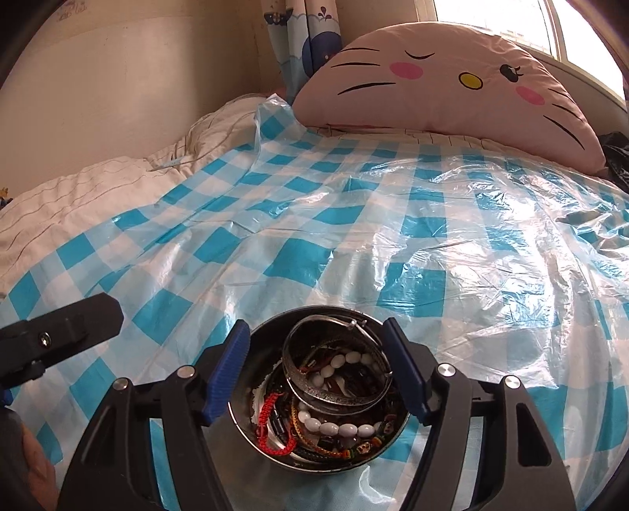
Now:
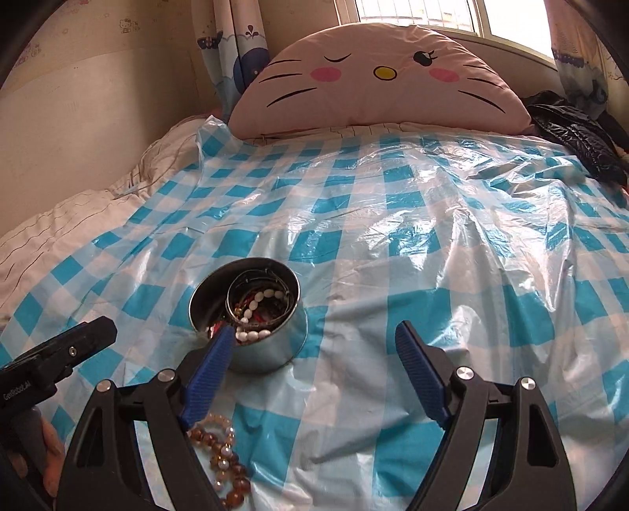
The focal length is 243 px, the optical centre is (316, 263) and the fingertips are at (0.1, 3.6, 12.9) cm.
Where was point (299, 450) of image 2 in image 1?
out of view
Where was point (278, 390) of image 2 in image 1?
[347, 503]
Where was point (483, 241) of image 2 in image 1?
[596, 319]
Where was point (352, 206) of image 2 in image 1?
[452, 236]
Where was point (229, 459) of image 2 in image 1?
out of view
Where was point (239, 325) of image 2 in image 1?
[303, 401]
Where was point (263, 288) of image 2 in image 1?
[345, 347]
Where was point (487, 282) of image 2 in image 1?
[597, 376]
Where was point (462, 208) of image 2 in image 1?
[575, 270]
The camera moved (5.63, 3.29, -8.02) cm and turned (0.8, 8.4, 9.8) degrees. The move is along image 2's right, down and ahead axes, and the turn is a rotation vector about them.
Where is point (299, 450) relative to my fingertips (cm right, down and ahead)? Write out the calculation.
In image 1: out of view, so can't triangulate
Depth by eye ≈ 12.5 cm
Right of the camera ≈ -1.1 cm
Down from the camera ≈ 12.3 cm
Offset = (right, down, depth) − fingertips = (-1.1, 12.3, 12.5) − (0.1, 3.6, 12.9) = (-1.2, 8.7, -0.4) cm
If I closed now, would that point be between the fingertips? no
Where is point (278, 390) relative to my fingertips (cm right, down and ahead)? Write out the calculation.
In image 1: (347, 503)
Lens distortion: too large to triangulate
Depth by eye ≈ 16.6 cm
Right of the camera ≈ -2.9 cm
Down from the camera ≈ 9.7 cm
Offset = (right, down, depth) − fingertips = (-2.9, 9.7, 16.6) − (0.1, 3.6, 12.9) = (-3.0, 6.1, 3.7) cm
If I closed now, would that point be between the fingertips? no
